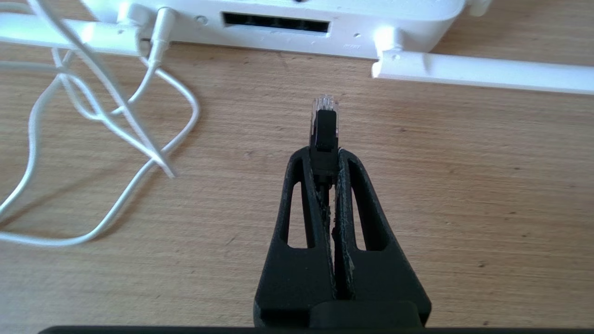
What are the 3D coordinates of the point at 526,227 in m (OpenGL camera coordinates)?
(0.120, -0.030, -0.157)

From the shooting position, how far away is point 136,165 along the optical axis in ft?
0.513

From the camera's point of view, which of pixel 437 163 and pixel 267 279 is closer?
pixel 267 279

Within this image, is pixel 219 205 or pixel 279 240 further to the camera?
pixel 219 205

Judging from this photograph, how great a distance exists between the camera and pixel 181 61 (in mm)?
173

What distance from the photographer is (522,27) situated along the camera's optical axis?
190mm

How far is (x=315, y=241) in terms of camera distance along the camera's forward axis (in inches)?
3.35

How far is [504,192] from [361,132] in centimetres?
8.2

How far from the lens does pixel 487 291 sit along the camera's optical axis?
14.7 cm

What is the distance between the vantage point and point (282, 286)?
0.238 feet

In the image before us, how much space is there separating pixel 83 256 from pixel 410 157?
0.173 meters

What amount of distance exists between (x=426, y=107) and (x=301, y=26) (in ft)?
0.274

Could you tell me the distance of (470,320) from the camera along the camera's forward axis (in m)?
0.144

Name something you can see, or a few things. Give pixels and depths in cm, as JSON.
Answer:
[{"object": "router", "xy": [371, 19], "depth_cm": 14.9}]

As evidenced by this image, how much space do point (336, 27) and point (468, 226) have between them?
0.124m

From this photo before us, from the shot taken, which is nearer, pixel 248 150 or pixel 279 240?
pixel 279 240

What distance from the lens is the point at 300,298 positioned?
0.070m

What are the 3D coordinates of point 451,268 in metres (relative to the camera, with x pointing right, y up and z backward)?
(0.077, -0.049, -0.150)
